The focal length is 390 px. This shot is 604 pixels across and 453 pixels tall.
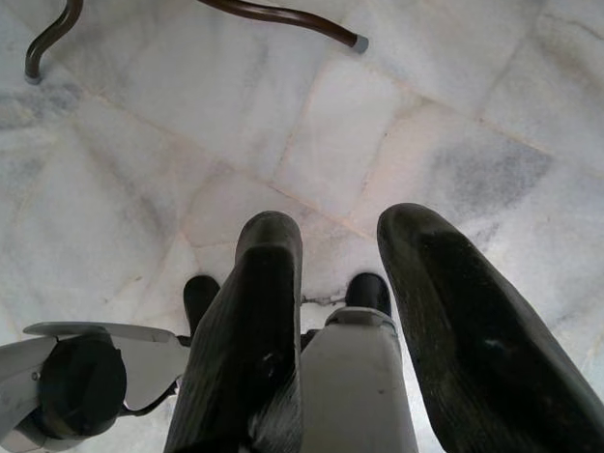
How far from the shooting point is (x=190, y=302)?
64.7cm

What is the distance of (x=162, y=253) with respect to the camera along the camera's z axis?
2.247ft

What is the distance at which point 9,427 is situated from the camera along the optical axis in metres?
0.27

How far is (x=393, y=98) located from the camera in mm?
654

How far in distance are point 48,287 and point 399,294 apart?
2.626 feet

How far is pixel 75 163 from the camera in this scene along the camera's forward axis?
0.73 meters

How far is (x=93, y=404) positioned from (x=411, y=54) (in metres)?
0.66

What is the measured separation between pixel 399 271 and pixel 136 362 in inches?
14.48

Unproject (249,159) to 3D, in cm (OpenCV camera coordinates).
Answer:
(-9.1, -11.6, 67.9)

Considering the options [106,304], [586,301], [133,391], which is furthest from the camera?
[106,304]

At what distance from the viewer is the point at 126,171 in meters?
0.71

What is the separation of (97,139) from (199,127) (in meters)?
0.20

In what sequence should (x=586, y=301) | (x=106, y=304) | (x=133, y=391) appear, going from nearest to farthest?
1. (x=133, y=391)
2. (x=586, y=301)
3. (x=106, y=304)

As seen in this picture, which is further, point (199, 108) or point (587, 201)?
point (199, 108)

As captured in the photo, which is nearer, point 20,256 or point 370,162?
point 370,162

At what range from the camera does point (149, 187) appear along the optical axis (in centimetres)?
70.1

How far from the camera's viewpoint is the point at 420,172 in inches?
25.18

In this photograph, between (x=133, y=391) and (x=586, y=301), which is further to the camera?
(x=586, y=301)

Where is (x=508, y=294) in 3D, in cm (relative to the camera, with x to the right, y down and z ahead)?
(3.3, 1.1, 6.4)

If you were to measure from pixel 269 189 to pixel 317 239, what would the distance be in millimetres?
118

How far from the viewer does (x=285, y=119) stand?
676 mm

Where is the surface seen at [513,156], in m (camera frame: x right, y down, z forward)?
(0.338, -0.111, 0.623)

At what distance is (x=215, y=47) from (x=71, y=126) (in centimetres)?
31.2
